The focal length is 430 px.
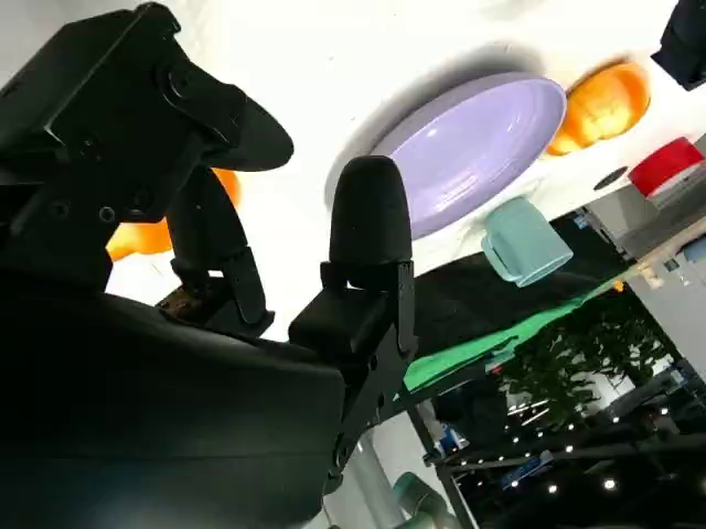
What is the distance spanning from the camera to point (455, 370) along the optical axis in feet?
4.219

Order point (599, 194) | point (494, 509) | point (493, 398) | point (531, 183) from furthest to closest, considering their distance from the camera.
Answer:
1. point (494, 509)
2. point (493, 398)
3. point (599, 194)
4. point (531, 183)

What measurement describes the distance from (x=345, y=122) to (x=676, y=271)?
256.3 cm

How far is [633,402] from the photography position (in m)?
4.328

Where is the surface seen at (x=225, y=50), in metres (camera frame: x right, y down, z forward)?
(-0.055, -0.094, 0.184)

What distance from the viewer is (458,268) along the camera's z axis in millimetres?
1006

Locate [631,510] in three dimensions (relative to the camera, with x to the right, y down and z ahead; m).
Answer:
(2.697, 2.352, 4.147)

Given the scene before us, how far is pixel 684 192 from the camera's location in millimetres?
1749

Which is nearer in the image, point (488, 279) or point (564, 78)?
point (564, 78)

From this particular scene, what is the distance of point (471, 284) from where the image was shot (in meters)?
1.004

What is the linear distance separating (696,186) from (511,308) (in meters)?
1.309

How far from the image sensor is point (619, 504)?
13.809 ft

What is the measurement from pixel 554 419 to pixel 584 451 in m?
0.600

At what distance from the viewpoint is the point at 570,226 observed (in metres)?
1.155

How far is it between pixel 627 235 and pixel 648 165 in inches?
54.79

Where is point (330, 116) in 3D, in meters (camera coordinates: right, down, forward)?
(-0.013, -0.090, 0.252)

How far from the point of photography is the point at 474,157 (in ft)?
1.258

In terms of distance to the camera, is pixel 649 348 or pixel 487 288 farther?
pixel 649 348

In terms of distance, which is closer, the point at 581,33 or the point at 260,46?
the point at 260,46

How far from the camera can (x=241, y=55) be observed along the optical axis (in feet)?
0.623

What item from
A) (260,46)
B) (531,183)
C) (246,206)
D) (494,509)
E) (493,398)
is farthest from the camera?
(494,509)

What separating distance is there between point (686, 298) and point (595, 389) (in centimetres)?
229.2

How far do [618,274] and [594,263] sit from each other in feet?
0.261
